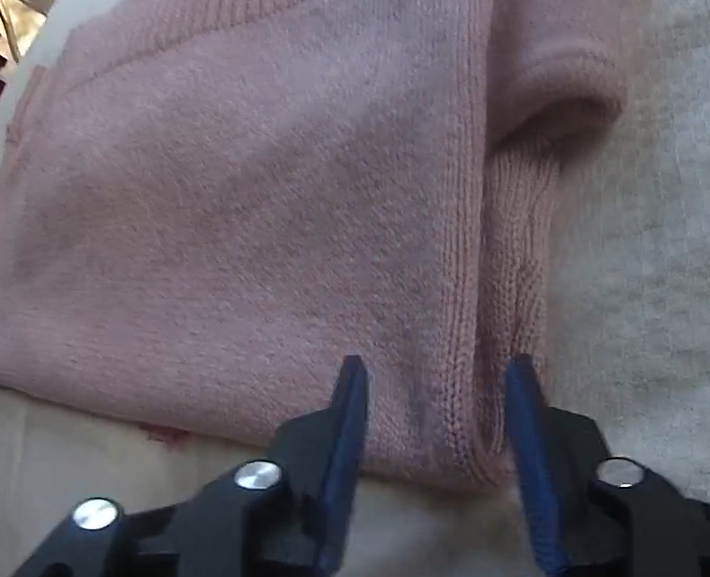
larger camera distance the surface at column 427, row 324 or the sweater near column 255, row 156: sweater near column 255, row 156
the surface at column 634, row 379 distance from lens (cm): 11.7
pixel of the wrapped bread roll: No wrapped bread roll visible
